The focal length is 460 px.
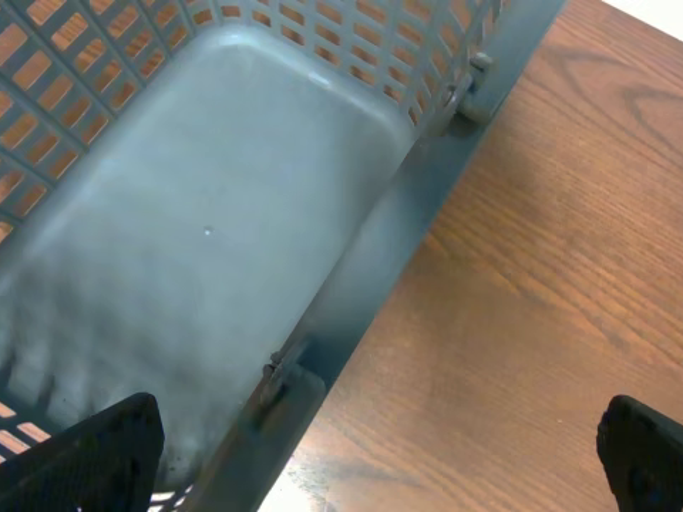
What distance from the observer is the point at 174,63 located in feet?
1.493

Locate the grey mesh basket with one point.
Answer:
[386,282]

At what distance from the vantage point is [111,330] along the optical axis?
395 mm

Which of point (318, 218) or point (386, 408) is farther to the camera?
point (318, 218)

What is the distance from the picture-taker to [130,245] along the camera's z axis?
412 mm

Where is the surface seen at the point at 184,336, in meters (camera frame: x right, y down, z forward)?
(-0.129, 0.067, 0.394)

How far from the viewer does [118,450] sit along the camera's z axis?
0.088 m

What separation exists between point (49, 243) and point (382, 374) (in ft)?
1.002

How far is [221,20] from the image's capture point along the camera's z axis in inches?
17.99

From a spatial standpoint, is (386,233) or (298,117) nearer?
(386,233)

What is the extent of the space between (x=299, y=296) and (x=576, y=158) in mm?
304

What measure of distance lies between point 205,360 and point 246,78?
10.46 inches

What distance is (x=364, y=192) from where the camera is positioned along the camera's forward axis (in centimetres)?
42.5

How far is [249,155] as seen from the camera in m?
0.434

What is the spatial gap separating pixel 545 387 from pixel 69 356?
1.311 feet

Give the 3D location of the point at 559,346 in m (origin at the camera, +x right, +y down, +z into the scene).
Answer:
(0.195, 0.081, 0.397)

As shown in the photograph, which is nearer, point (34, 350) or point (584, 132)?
point (34, 350)

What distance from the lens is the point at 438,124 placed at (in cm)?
14.9
